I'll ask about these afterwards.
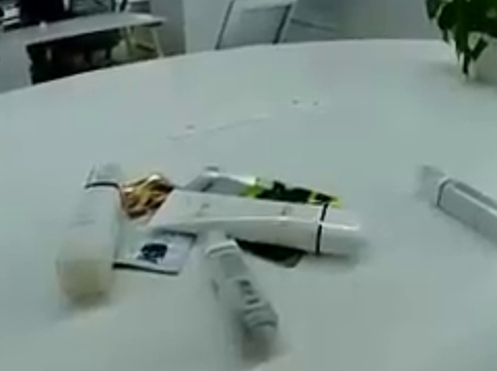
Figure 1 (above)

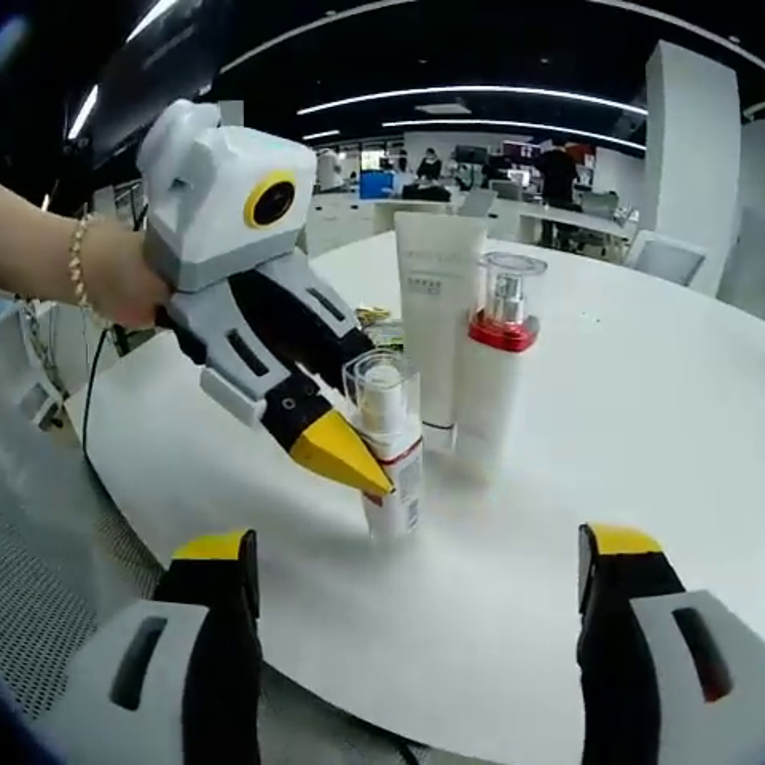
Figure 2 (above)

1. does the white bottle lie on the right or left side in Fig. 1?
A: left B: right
A
